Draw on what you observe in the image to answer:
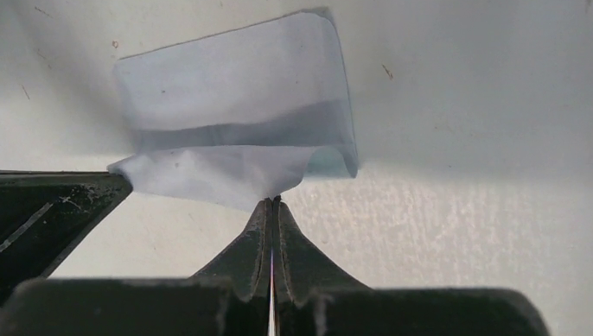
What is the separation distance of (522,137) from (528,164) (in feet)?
0.03

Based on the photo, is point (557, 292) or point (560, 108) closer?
point (560, 108)

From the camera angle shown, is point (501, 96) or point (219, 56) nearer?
point (501, 96)

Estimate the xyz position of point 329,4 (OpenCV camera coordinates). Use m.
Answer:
(0.012, -0.062, 0.141)

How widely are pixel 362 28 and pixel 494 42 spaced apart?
0.04 metres

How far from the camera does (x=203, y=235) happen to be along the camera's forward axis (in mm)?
224

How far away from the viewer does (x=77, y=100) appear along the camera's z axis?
0.23 meters

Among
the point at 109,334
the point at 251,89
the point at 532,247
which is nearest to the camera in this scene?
the point at 109,334

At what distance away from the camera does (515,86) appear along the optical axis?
0.416 feet

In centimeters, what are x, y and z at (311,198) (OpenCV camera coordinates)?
(0.7, 1.4, 17.9)

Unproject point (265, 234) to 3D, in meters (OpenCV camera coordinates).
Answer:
(-0.009, 0.019, 0.106)

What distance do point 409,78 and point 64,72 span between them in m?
0.20

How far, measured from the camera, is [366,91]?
0.15m

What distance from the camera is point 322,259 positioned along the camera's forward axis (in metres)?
0.09

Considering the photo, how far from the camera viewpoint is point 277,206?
0.13 metres

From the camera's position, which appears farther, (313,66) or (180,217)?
(180,217)

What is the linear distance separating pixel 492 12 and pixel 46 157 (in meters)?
0.29

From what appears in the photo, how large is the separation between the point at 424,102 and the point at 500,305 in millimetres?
118

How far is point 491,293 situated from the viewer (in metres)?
0.03

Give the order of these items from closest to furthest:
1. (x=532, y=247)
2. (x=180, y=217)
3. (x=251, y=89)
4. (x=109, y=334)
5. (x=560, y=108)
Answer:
(x=109, y=334), (x=560, y=108), (x=532, y=247), (x=251, y=89), (x=180, y=217)

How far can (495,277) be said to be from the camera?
15.6 centimetres

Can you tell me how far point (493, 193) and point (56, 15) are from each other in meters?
0.24

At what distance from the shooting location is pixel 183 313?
3.1 cm
